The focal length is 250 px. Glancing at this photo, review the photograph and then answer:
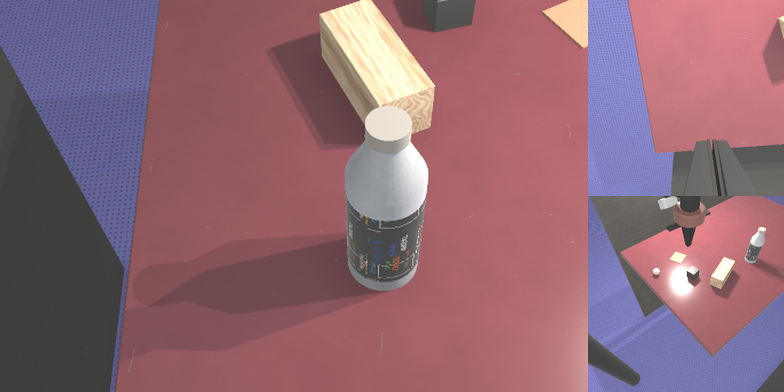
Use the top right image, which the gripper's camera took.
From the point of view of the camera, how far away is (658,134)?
45.4 cm

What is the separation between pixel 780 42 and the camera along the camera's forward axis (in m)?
0.371

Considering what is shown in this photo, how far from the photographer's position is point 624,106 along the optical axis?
53.40 inches

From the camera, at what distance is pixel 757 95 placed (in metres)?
0.414

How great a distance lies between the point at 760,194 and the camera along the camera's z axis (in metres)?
0.705

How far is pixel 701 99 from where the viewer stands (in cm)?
41.8

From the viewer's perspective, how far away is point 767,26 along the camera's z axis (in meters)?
0.360

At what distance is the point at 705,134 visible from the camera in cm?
45.3
